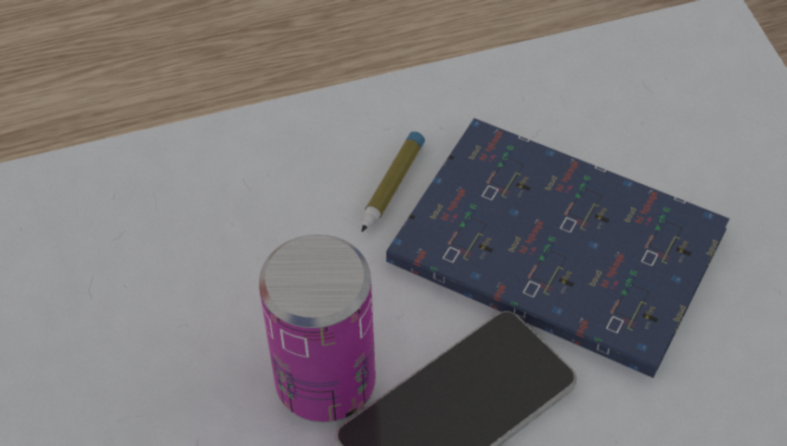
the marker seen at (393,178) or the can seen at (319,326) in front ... The can
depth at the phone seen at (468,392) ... 89.7 cm
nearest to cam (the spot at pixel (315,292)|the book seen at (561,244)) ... The spot at pixel (315,292)
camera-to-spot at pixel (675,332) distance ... 93.1 cm
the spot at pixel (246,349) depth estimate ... 92.8 cm
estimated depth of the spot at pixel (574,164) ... 100.2 cm
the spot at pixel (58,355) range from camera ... 92.8 cm
